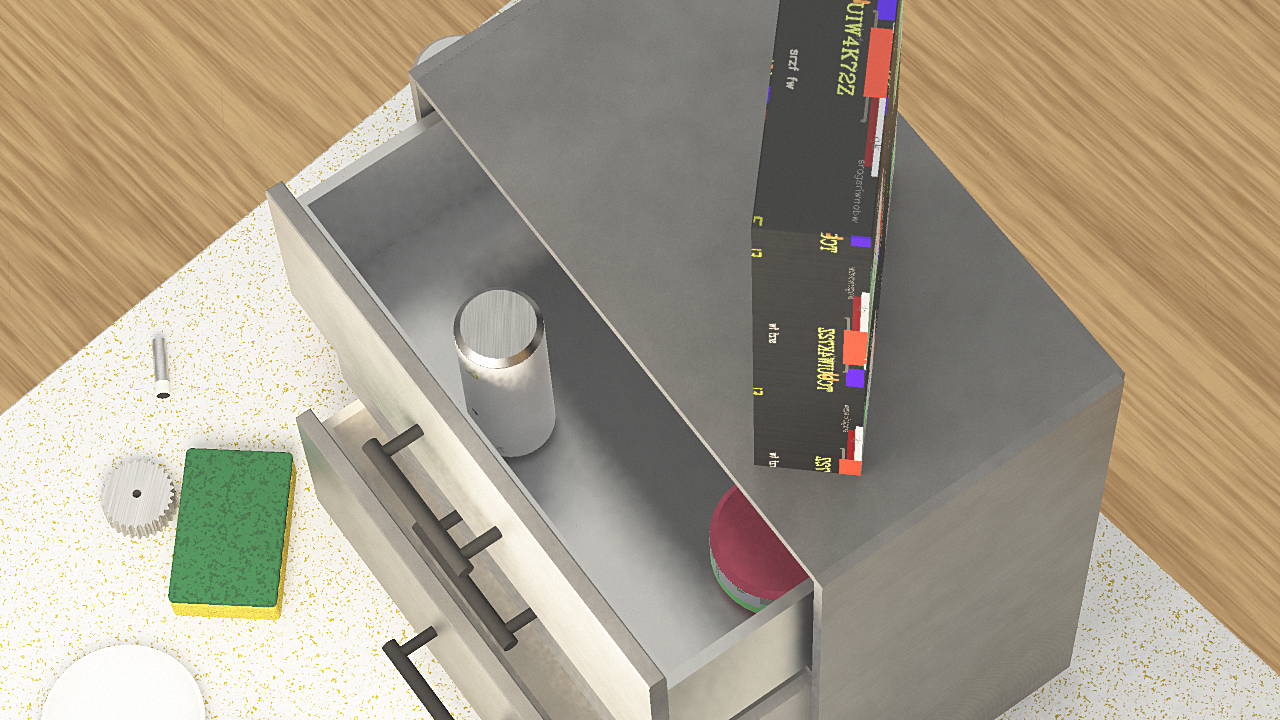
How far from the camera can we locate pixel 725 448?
2.152 metres

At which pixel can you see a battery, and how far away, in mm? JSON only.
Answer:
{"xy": [161, 368], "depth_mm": 2677}

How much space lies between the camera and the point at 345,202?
2.298 m

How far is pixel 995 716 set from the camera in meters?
2.549

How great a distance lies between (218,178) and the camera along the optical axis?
3.506 meters

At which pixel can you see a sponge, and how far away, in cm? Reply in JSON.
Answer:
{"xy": [232, 534], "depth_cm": 259.8}

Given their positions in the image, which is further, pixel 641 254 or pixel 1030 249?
pixel 1030 249

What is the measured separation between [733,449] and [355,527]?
1.555 feet

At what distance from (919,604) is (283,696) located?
532mm

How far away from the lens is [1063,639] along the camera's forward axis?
8.220ft

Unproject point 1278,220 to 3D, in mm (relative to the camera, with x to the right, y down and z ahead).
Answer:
(583, -127, 3451)

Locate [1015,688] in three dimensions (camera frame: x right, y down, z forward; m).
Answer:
(0.251, 0.220, 2.526)

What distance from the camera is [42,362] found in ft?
11.251

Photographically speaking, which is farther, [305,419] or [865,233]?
[305,419]

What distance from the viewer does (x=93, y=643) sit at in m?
2.599

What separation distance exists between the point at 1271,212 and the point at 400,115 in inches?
40.04

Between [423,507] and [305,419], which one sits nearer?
[423,507]

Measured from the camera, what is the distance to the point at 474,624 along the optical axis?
2.467m

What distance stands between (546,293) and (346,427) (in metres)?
0.245
